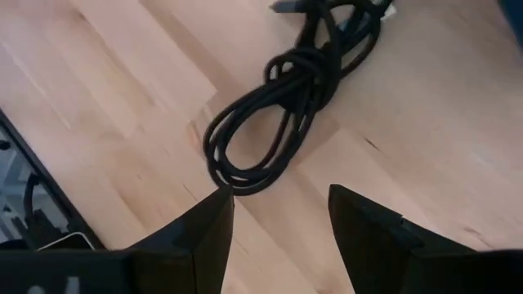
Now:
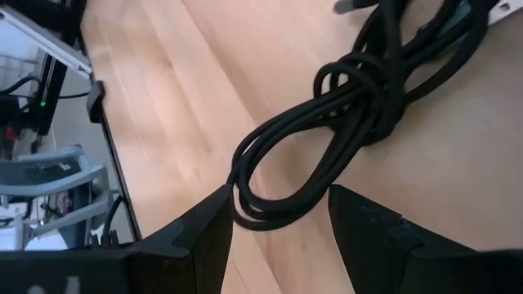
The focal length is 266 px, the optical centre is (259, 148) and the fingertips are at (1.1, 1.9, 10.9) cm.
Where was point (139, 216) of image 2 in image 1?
[68, 188]
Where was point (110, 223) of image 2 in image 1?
[31, 204]
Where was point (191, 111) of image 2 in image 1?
[123, 66]
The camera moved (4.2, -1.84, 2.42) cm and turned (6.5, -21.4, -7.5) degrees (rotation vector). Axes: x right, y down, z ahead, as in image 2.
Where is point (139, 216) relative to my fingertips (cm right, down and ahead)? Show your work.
Same point in image 1: (68, 188)
Lens distortion: small
With the camera's turn undone = (68, 188) rotated by (-6.5, 21.4, 7.5) degrees = (185, 195)
Disparity in x = 185 - 139 = 46 px
Pixels from centre = 185 - 259 = -74 px
Depth = (focal length × move right - pixels from centre × move ahead) / disparity = (266 × 4.2 - (-74) × 2.42) / 46 = (1117.2 - (-179.08)) / 46 = 1296.28 / 46 = 28.2 cm
Right of the camera = (x - centre x) × depth / focal length = (139 - 259) × 28.2 / 266 = -12.7 cm
Down from the camera = (y - centre y) × depth / focal length = (216 - 148) × 28.2 / 266 = 7.2 cm
From the fingertips = (right, down, depth) - fingertips = (-12.7, 7.2, 28.2) - (1.1, 1.9, 10.9) = (-13.8, 5.3, 17.3) cm
Between the fingers? no
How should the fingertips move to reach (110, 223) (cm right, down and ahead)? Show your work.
Same point in image 1: (31, 204)
Lens distortion: small
With the camera's turn undone = (31, 204) rotated by (-6.5, 21.4, 7.5) degrees = (158, 202)
Disparity in x = 158 - 110 = 48 px
Pixels from centre = 158 - 259 = -101 px
Depth = (focal length × move right - pixels from centre × move ahead) / disparity = (266 × 4.2 - (-101) × 2.42) / 48 = (1117.2 - (-244.42)) / 48 = 1361.62 / 48 = 28.4 cm
Right of the camera = (x - centre x) × depth / focal length = (110 - 259) × 28.4 / 266 = -15.9 cm
Down from the camera = (y - centre y) × depth / focal length = (223 - 148) × 28.4 / 266 = 8.0 cm
From the fingertips = (right, down, depth) - fingertips = (-15.9, 8.0, 28.4) - (1.1, 1.9, 10.9) = (-17.0, 6.1, 17.5) cm
Between the fingers? no
